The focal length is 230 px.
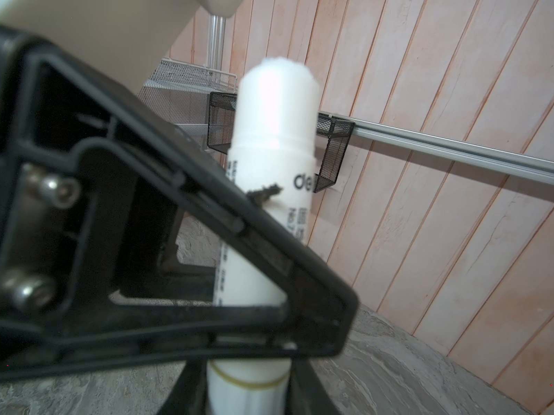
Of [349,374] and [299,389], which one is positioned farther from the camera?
[349,374]

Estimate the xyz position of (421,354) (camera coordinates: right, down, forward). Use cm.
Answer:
(29.1, 28.2, 52.7)

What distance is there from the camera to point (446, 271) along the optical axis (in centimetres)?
52.6

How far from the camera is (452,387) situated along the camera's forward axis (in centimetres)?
48.0

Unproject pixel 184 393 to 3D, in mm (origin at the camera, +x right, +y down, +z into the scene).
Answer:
(-25, 46, 59)

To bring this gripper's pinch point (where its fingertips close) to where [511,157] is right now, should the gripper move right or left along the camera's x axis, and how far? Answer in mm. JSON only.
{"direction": "right", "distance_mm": 376}

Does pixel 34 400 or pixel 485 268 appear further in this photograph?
pixel 485 268

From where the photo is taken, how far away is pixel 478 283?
0.50 meters

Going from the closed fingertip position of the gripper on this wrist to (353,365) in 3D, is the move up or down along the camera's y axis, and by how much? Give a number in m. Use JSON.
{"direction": "down", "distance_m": 0.227}

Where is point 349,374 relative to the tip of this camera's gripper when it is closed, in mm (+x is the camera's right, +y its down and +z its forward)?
(142, 233, 352)

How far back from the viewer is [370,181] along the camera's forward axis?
56.4cm

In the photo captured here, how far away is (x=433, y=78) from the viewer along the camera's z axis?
0.47 metres

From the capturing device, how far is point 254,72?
60mm

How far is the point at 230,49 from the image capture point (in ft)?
2.22

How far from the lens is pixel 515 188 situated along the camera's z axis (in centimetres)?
45.0

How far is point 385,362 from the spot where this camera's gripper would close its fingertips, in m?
0.51

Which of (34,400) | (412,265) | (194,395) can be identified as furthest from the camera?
(412,265)

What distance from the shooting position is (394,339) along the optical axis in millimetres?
541

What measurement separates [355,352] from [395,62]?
1.787ft

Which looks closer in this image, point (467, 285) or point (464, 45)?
point (464, 45)

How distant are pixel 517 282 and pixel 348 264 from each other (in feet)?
0.94

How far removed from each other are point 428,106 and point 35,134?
579mm

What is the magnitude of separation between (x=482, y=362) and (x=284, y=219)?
67.3 centimetres

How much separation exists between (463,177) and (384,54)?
27.1cm

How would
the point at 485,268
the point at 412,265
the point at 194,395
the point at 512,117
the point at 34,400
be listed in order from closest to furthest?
the point at 194,395, the point at 34,400, the point at 512,117, the point at 485,268, the point at 412,265

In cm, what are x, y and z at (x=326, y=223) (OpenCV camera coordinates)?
(12.5, 4.0, 64.1)

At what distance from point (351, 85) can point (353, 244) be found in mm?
349
